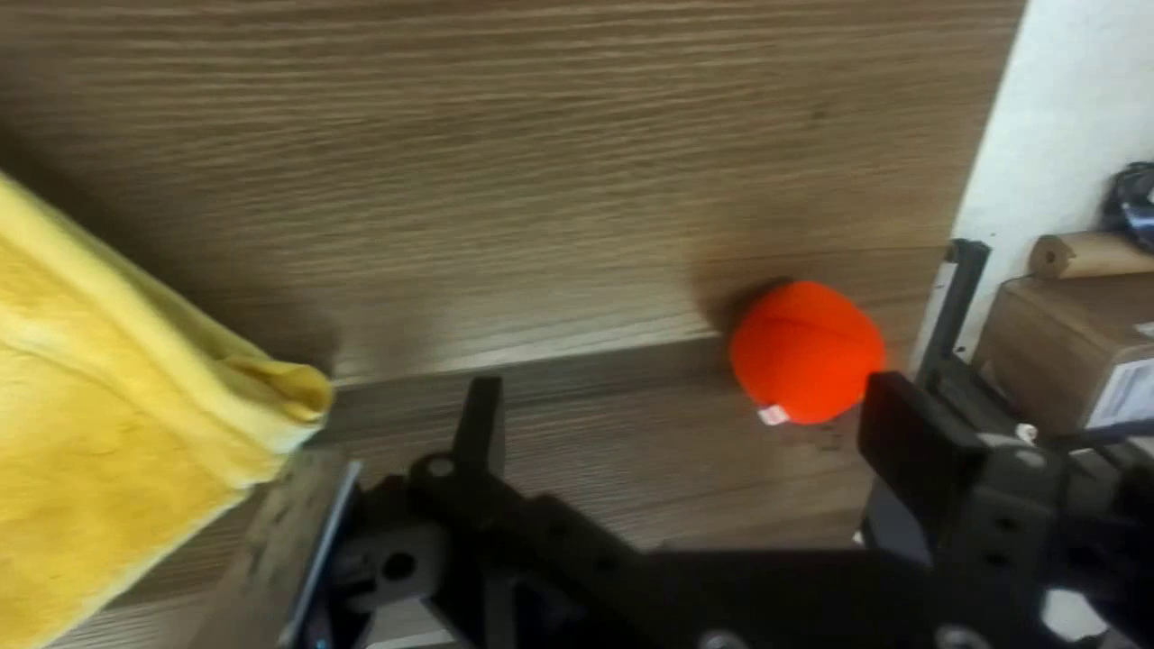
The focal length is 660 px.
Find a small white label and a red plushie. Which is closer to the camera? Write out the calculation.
Small white label: at (1123, 404), depth: about 115.8 cm
Red plushie: at (807, 348), depth: about 23.4 cm
Compare the depths: 23.4 < 115.8
Answer: red plushie
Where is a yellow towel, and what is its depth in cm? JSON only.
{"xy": [154, 413], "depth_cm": 22.1}
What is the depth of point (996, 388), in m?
1.36
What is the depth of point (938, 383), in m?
1.41
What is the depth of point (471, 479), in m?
0.11
